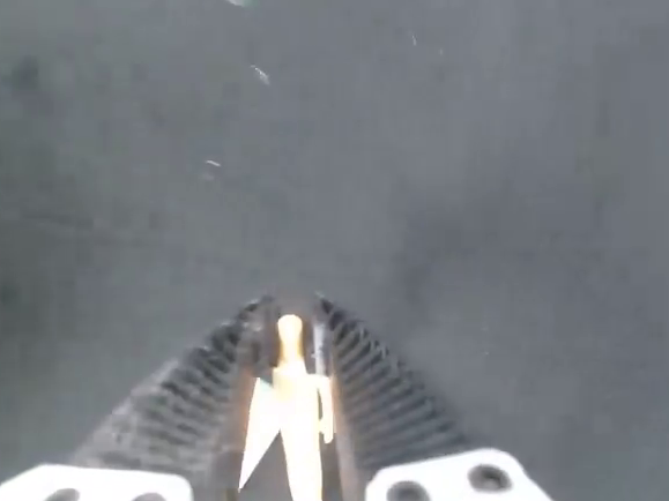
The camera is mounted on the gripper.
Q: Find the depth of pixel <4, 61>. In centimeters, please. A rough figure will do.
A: 19 centimeters.
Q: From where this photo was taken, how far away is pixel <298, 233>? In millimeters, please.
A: 211 millimeters.
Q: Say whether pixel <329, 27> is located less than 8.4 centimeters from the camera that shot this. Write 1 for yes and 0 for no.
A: 0
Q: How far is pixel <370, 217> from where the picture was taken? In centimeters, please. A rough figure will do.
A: 21 centimeters.
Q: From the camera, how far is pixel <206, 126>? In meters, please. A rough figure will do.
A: 0.20 meters.
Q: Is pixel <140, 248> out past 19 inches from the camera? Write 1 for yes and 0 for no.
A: 0
